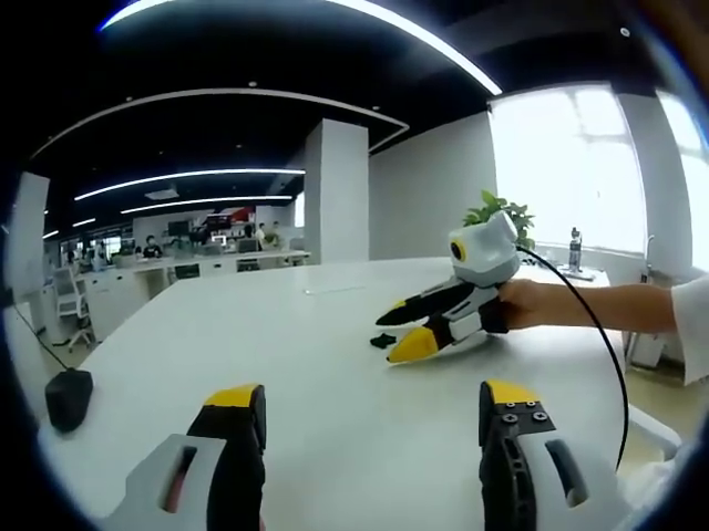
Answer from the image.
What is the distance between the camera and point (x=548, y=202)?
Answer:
Approximately 5.7ft.
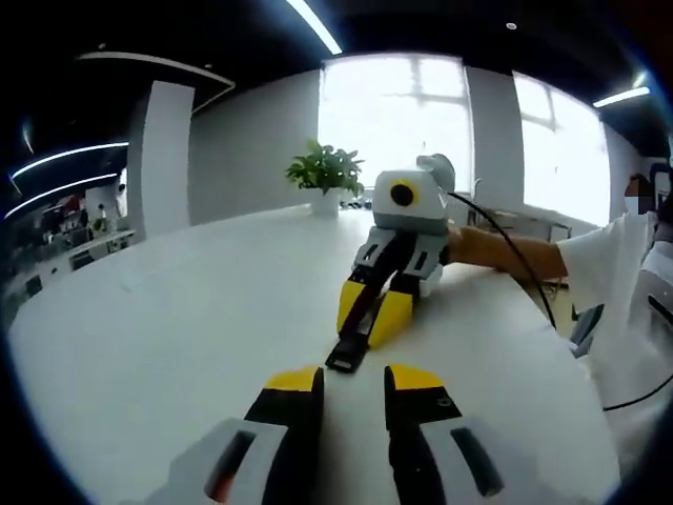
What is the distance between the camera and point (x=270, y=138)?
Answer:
Approximately 7.7ft.
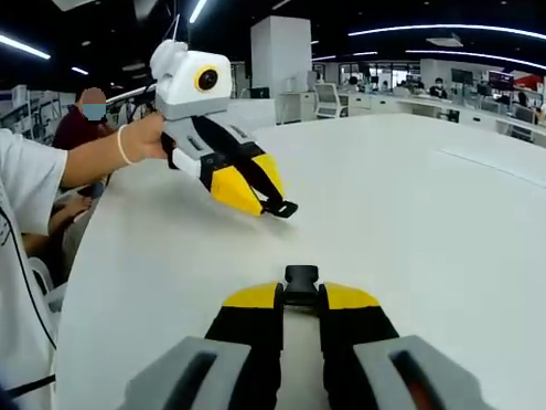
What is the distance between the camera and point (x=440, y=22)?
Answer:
Approximately 8.8ft.
